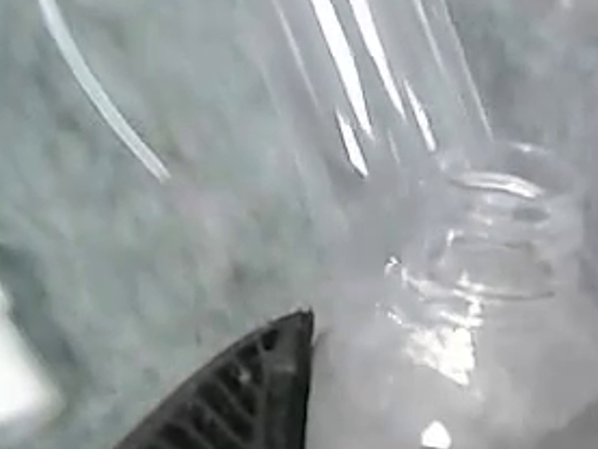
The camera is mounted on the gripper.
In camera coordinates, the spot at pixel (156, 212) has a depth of 0.23 metres.
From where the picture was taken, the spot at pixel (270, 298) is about 0.24 metres away.
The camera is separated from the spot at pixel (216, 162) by 0.23 metres.
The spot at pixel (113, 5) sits 0.23 metres from the camera.
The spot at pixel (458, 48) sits 0.23 metres from the camera.
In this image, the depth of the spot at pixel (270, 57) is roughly 0.23 metres.
